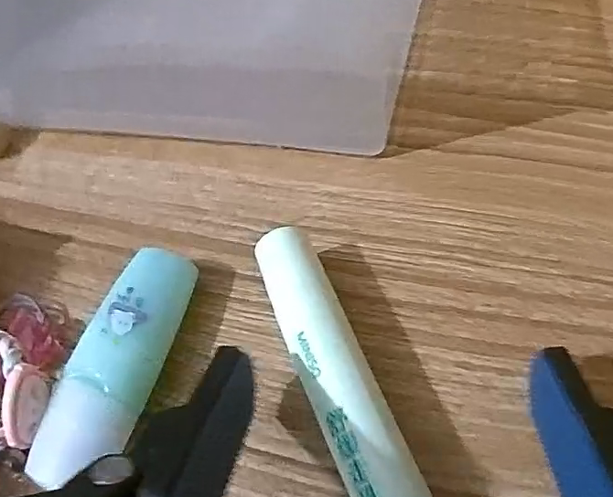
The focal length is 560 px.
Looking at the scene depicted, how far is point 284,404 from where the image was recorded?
135 millimetres

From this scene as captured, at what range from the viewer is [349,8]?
13.3 centimetres

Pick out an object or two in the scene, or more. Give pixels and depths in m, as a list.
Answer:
- pale-green stick (366, 441): 0.112 m

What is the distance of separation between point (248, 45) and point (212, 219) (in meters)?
0.054

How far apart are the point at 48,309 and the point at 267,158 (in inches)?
3.42

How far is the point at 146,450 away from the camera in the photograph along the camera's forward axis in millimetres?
82

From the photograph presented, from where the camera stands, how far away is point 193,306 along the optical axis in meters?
0.156

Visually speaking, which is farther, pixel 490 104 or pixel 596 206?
pixel 490 104

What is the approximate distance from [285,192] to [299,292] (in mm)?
49

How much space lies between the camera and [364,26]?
0.449ft

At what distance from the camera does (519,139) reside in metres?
0.175

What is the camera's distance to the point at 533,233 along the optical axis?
15.2cm

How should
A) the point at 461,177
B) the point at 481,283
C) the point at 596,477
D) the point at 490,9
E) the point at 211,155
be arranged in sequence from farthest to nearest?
the point at 490,9, the point at 211,155, the point at 461,177, the point at 481,283, the point at 596,477

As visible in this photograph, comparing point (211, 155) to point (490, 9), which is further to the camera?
point (490, 9)

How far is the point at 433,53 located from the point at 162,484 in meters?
0.187

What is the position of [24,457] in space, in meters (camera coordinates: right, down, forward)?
(-0.077, 0.056, 0.132)

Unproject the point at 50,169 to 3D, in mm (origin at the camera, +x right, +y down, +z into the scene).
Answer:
(-100, -29, 202)

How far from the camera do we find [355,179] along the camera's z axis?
174 mm
